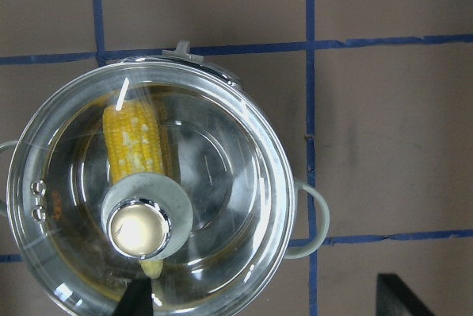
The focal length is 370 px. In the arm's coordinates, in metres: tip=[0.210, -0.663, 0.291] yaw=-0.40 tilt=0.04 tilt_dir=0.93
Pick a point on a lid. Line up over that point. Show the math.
Lid: pixel (217, 190)
Where the gripper would land: (244, 188)
Gap right in the image: about -0.029 m
Gap up in the image: about -0.003 m
Image right, in the arm's axes = (cos(yaw), sin(yaw)) = (cos(-0.40), sin(-0.40)) = (0.921, -0.389)
Image up, in the arm's axes = (-sin(yaw), cos(yaw)) = (0.389, 0.921)
Move = gap right * image right + gap up * image up = -0.029 * (0.921, -0.389) + (-0.003) * (0.389, 0.921) = (-0.028, 0.009) m
New position = tip + move = (0.210, -0.663) + (-0.028, 0.009) = (0.182, -0.654) m
Length of the move = sqrt((-0.028)^2 + 0.009^2) = 0.029 m
Lined up to begin with (within 0.02 m)? 0.029 >= 0.02, so no
